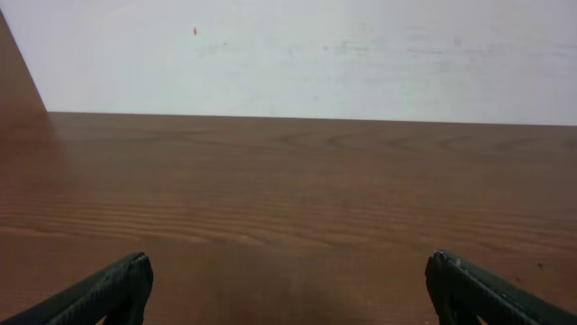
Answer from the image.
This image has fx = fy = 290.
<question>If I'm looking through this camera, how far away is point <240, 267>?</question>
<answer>11.5 in</answer>
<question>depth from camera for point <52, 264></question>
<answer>11.4 in</answer>
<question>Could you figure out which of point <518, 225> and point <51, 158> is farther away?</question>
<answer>point <51, 158></answer>
